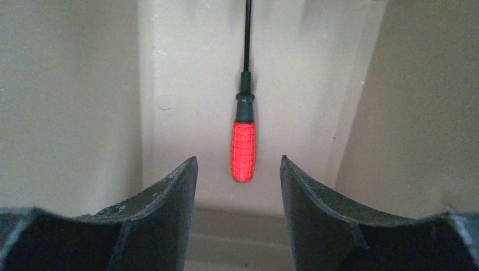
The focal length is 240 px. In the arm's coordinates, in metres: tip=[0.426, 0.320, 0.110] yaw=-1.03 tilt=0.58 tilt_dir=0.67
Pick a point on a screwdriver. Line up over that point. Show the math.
Screwdriver: at (243, 149)
Where the gripper would land: (245, 131)
Offset right in the image ≈ -0.001 m
Offset up in the image ≈ -0.017 m
Image right, in the arm's axes = (cos(yaw), sin(yaw)) = (cos(-1.03), sin(-1.03)) = (0.515, -0.857)
Image up, in the arm's axes = (-sin(yaw), cos(yaw)) = (0.857, 0.515)
Move = offset right * image right + offset up * image up = -0.001 * (0.515, -0.857) + (-0.017) * (0.857, 0.515) = (-0.015, -0.008) m
Target = tip + move = (0.426, 0.320) + (-0.015, -0.008) = (0.411, 0.312) m
Length of the move = sqrt((-0.015)^2 + (-0.008)^2) = 0.017 m
Lined up before the move (within 0.02 m)? 0.017 < 0.02, so yes
